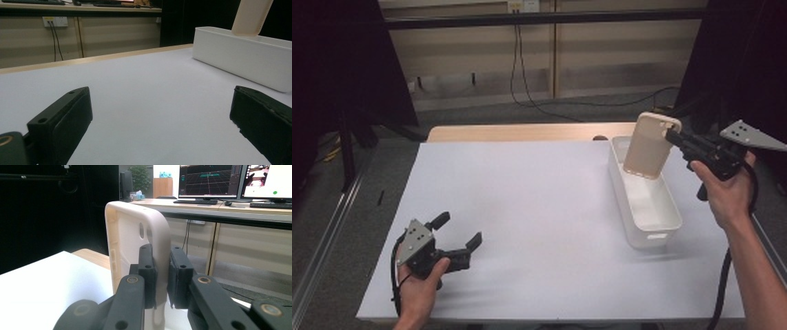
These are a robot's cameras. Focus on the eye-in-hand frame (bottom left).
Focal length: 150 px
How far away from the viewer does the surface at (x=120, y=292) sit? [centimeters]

Roughly 6.1 cm from the viewpoint.

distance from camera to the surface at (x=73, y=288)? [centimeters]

Maybe 43.6 cm.

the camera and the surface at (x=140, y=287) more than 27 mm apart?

yes

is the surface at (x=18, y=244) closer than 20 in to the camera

no

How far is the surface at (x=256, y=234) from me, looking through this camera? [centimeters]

Around 117.1 cm.

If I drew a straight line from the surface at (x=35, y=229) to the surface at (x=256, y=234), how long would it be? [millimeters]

That's roughly 1856 mm.

